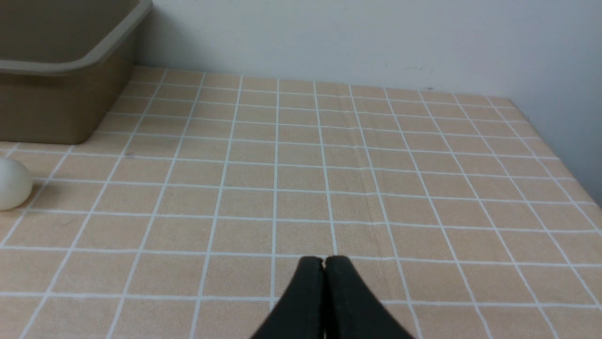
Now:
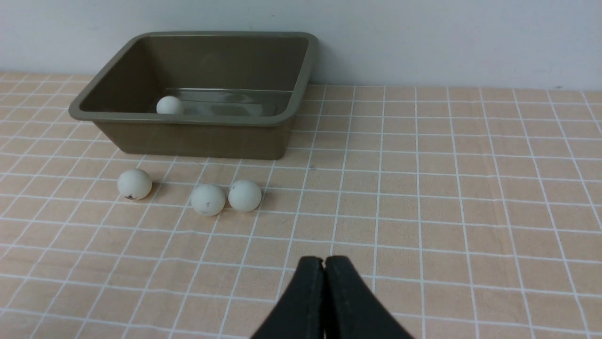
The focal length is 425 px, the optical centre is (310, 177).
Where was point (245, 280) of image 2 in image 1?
out of view
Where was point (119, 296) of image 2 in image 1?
out of view
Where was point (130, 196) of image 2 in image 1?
out of view
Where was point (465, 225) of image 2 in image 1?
[334, 223]
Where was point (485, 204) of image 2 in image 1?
[357, 198]
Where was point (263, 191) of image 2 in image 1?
[41, 183]
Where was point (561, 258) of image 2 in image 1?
[453, 259]
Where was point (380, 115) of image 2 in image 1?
[233, 103]
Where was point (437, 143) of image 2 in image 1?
[300, 134]
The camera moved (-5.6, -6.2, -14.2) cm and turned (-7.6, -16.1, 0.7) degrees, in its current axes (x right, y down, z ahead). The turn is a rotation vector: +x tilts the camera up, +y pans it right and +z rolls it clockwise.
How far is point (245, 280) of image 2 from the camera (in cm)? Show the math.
Match in image 1: out of view, so can't triangulate
Depth ≈ 45.4 cm
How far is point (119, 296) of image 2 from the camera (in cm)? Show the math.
Match in image 1: out of view, so can't triangulate
Depth ≈ 45.7 cm
